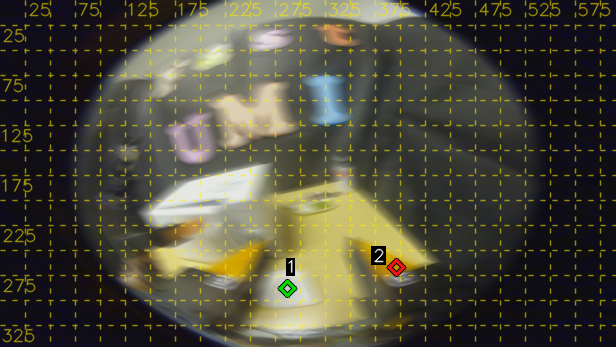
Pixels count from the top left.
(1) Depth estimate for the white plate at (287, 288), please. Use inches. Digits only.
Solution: 11
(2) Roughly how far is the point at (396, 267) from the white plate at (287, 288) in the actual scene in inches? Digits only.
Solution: 13
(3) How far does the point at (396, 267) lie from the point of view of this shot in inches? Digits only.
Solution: 3
